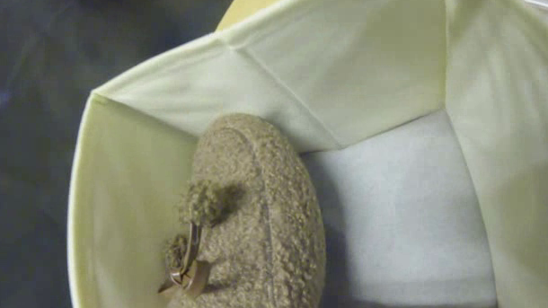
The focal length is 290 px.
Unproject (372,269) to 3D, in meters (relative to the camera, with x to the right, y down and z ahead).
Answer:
(0.065, 0.085, 0.171)

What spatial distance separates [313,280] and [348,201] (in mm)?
98

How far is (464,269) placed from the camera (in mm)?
145

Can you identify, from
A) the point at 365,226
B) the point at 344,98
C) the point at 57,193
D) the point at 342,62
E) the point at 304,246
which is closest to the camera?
the point at 304,246

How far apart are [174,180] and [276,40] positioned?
0.372ft

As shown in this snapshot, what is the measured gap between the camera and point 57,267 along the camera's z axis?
12.87 inches

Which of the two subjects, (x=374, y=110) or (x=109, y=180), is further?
(x=374, y=110)

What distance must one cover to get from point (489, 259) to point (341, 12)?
0.595ft

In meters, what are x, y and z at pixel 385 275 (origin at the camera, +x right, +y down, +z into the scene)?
(0.073, 0.088, 0.166)

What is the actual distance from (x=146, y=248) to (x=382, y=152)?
0.537 ft

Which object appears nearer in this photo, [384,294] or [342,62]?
[342,62]

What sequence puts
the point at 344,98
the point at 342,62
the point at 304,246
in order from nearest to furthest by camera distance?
the point at 304,246 < the point at 342,62 < the point at 344,98

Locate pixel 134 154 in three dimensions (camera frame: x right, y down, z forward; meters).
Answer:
(-0.080, -0.003, 0.157)

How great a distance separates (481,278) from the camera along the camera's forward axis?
13.8cm

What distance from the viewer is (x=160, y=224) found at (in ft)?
0.516

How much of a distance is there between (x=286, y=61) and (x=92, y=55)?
0.406 metres

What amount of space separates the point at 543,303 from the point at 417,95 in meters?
0.147

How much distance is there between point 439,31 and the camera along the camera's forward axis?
0.375ft

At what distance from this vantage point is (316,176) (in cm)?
21.5

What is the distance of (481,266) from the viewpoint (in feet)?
0.462

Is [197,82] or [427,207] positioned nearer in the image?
[197,82]

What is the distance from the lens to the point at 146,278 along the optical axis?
0.437 feet

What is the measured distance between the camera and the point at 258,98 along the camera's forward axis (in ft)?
0.513
